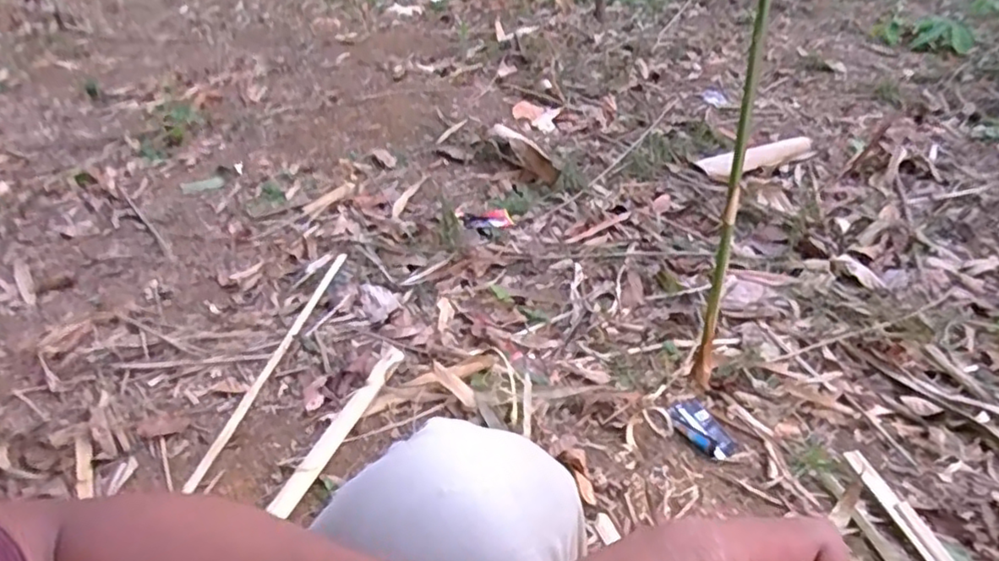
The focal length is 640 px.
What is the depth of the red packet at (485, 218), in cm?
141.1
